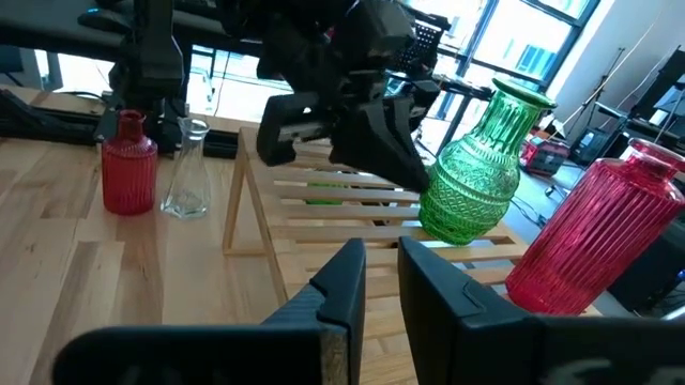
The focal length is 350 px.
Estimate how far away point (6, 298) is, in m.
0.310
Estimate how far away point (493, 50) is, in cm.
401.1
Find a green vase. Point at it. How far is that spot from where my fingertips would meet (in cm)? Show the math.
Where the fingertips would meet: pixel (382, 252), depth: about 10.9 cm
Green vase: pixel (474, 170), depth: about 26.1 cm
Forward = object depth - fingertip depth = 26.1 - 10.9 = 15.2 cm
Right of the fingertips: about 8.4 cm
Down from the fingertips: about -3.5 cm
Distance = sqrt(forward^2 + right^2 + down^2) = sqrt(15.2^2 + 8.4^2 + (-3.5)^2) = 17.7 cm
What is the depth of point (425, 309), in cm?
7.6
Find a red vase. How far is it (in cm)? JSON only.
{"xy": [624, 202], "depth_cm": 20.3}
